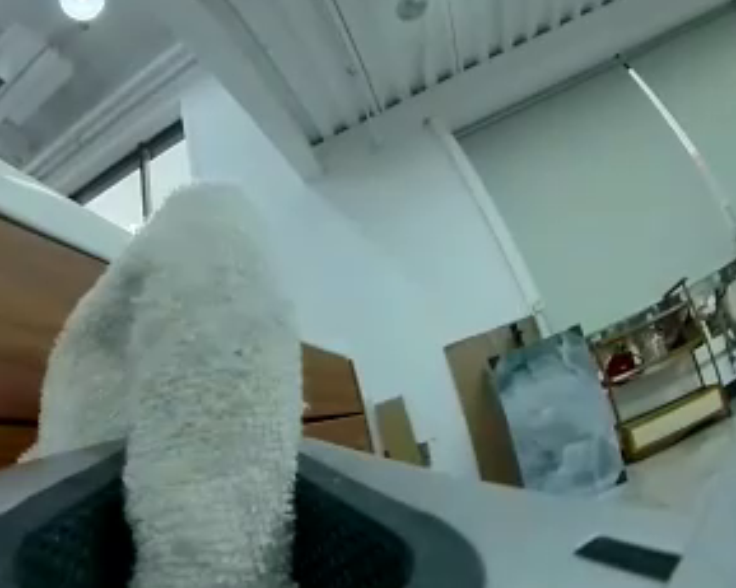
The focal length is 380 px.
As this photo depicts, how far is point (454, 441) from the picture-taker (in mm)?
2864

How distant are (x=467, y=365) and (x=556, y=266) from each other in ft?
3.440

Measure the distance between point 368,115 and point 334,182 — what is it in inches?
27.31

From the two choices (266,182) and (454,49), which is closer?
(454,49)

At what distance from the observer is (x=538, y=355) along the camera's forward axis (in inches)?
89.73

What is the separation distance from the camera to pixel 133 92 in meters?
4.205

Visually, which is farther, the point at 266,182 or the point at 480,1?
the point at 266,182

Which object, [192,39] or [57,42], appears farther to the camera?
[57,42]

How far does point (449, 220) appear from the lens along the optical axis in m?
3.223

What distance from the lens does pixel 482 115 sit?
11.395ft

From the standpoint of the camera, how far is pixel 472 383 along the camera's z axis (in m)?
2.903

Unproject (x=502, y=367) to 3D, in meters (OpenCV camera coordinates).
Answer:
(0.766, 0.411, 2.313)

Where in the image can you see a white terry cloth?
(194,372)

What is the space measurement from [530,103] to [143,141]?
502.2 cm

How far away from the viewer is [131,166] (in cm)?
476.3

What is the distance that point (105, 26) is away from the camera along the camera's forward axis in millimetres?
3649

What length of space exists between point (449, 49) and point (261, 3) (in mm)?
1701

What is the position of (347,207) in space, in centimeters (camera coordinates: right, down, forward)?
(-15.6, -75.6, 342.5)
